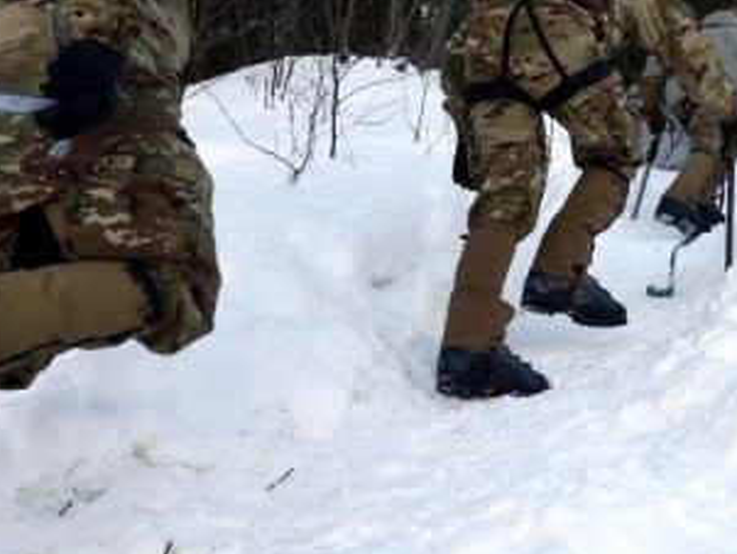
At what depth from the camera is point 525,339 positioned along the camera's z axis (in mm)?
4396

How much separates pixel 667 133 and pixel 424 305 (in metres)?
4.12

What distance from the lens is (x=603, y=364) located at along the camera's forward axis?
3.74 m

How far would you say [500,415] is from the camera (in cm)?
331

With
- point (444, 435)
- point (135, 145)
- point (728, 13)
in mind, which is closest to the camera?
point (135, 145)

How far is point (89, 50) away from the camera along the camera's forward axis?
2033 millimetres

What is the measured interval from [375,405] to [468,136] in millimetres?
1109

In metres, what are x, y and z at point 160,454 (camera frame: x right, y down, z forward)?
(-0.52, 0.44, 2.87)

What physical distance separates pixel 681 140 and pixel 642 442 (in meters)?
5.78

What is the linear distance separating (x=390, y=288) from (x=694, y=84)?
1.43m

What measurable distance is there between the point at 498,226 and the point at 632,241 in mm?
2470

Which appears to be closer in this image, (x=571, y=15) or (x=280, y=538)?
(x=280, y=538)

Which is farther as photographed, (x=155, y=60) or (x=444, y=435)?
(x=444, y=435)

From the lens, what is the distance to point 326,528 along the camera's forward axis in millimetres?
2491

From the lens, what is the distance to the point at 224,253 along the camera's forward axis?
4.09 metres

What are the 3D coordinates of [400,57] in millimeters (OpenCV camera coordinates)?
(314, -2157, 11122)

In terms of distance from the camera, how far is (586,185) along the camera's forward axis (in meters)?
4.19

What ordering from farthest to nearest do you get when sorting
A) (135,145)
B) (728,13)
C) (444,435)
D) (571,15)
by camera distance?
(728,13), (571,15), (444,435), (135,145)

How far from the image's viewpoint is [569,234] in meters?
4.12

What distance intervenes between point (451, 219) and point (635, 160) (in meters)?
1.19

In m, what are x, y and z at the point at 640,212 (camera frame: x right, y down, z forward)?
(1.65, -0.39, 6.89)

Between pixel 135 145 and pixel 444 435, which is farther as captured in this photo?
pixel 444 435

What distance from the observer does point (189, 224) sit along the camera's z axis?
90.4 inches
